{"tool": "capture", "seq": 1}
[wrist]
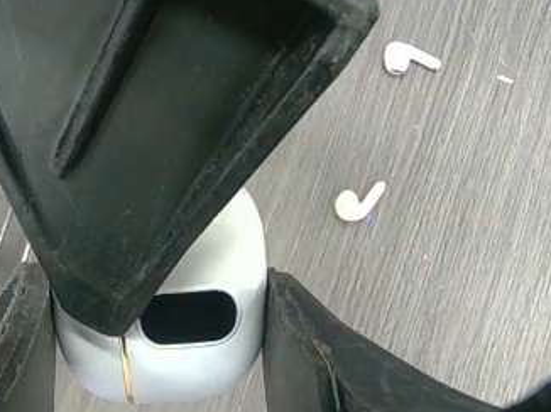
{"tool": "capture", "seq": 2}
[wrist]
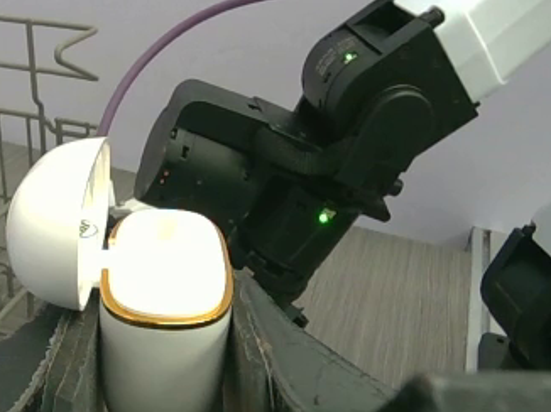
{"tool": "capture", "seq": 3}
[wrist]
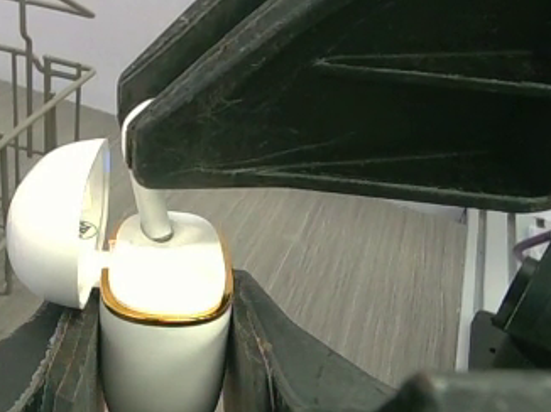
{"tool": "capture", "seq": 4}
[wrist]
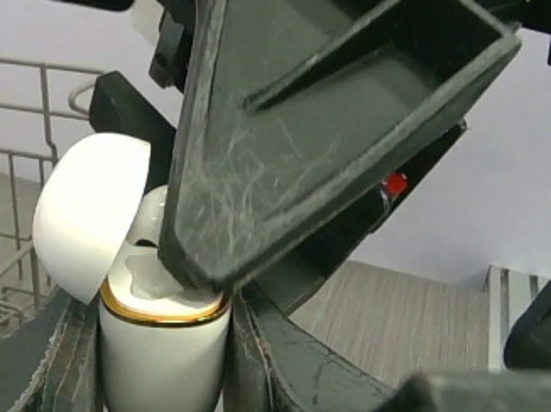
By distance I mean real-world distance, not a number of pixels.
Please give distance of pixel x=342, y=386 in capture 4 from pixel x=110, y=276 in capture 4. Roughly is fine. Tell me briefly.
Just about 4 cm.
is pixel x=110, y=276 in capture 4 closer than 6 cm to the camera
No
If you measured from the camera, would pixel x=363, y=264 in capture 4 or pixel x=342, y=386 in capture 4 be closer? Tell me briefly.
pixel x=342, y=386 in capture 4
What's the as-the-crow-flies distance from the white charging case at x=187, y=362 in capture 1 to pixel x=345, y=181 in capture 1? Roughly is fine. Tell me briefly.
It's about 28 cm.
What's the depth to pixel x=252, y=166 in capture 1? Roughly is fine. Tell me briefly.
Maybe 9 cm.
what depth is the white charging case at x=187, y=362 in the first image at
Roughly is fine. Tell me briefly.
13 cm, roughly.
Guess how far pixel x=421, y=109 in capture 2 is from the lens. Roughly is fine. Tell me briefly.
32 cm from the camera.
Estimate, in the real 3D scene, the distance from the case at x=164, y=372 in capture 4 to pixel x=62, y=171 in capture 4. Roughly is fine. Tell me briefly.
roughly 4 cm
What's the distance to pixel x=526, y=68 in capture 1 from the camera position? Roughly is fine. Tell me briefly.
Its depth is about 39 cm.
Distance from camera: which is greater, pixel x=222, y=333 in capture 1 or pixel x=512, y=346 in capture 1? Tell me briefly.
Pixel x=512, y=346 in capture 1, it's more distant.
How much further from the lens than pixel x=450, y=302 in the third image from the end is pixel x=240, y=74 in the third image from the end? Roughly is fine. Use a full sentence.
Pixel x=240, y=74 in the third image from the end sits 12 cm further back.
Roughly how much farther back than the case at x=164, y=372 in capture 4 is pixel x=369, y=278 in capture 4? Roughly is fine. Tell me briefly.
by 63 cm
